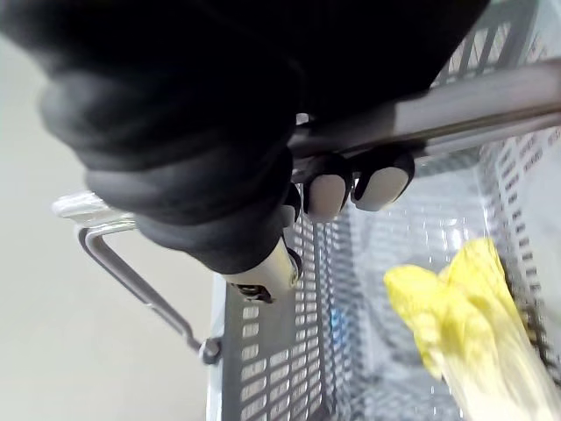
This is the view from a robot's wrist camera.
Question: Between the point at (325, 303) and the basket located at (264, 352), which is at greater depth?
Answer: The point at (325, 303).

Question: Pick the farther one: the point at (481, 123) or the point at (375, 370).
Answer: The point at (375, 370).

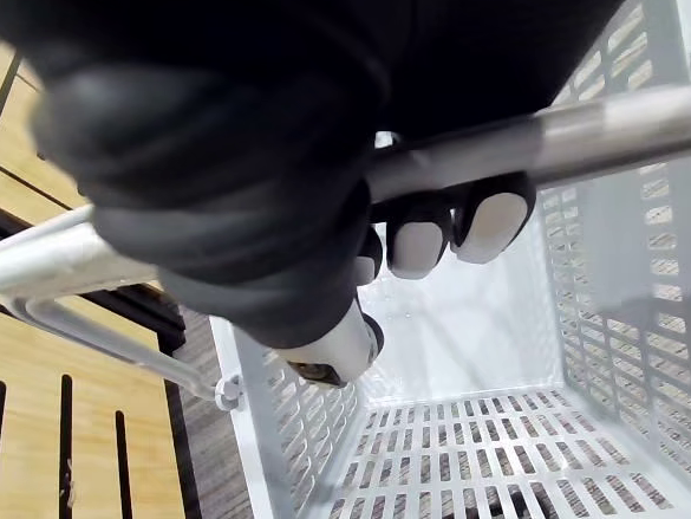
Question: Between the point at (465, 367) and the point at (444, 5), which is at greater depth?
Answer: The point at (465, 367).

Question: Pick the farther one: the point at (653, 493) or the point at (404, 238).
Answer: The point at (653, 493).

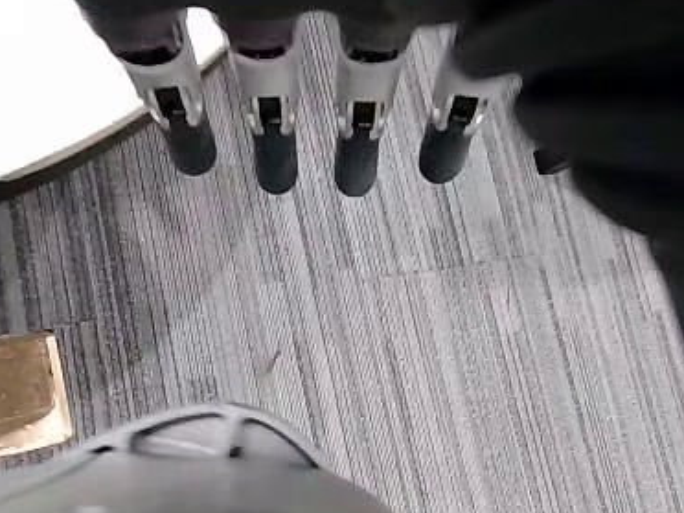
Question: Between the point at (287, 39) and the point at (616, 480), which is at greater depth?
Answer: The point at (616, 480).

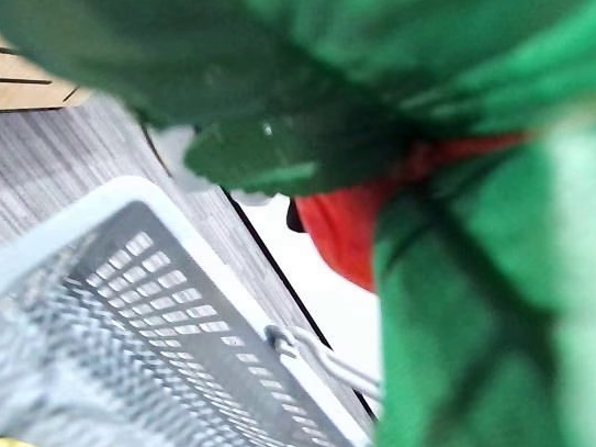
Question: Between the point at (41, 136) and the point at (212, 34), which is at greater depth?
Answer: The point at (41, 136).

